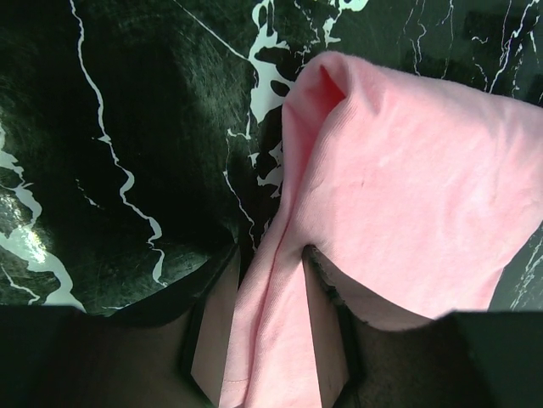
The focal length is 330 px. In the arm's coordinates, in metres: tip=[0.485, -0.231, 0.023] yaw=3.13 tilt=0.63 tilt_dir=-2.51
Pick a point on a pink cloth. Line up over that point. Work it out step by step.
Pink cloth: at (413, 183)
Going straight down, the gripper lands at: (268, 250)
Offset right in the picture: about 0.083 m
Offset up in the picture: about 0.018 m
Picture right, in the arm's axes = (cos(yaw), sin(yaw)) = (cos(3.13), sin(3.13)) = (-1.000, 0.012)
Picture up, in the arm's axes = (-sin(yaw), cos(yaw)) = (-0.012, -1.000)
Move = offset right * picture right + offset up * picture up = 0.083 * (-1.000, 0.012) + 0.018 * (-0.012, -1.000) = (-0.083, -0.017) m
Target = tip + move = (0.485, -0.231) + (-0.083, -0.017) = (0.402, -0.248) m
Length of the move = sqrt((-0.083)^2 + (-0.017)^2) = 0.085 m
Lined up before moving (within 0.02 m)? 0.085 >= 0.02, so no
